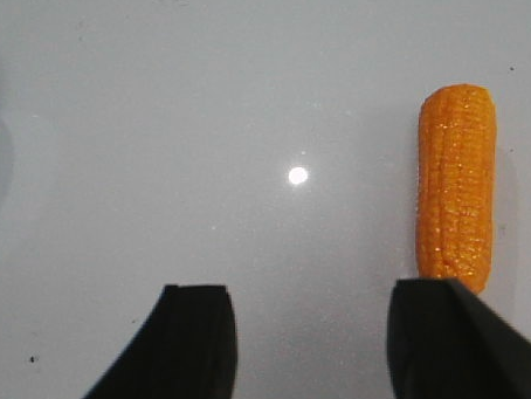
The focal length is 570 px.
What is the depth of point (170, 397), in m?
0.079
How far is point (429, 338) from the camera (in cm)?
9.4
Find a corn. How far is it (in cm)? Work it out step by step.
Pixel: (456, 118)
Opposite edges: (418, 187), (492, 188)
Apparent size = sqrt((492 - 418)**2 + (188 - 187)**2) = 74 px
Physical size ~ 3.8 cm
Distance from the camera = focal length * physical size / apparent size = 570 * 3.8 / 74 = 29.3 cm
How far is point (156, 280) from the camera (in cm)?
35.5
